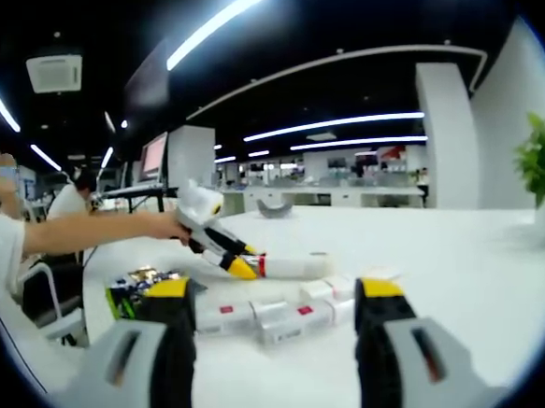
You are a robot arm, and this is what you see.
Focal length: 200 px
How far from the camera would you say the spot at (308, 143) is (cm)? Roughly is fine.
495

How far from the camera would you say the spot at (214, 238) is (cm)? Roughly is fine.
35

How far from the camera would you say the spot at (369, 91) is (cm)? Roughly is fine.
309

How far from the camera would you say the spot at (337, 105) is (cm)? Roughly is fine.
383

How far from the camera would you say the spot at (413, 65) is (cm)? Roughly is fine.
188

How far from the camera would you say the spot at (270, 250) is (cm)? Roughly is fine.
48

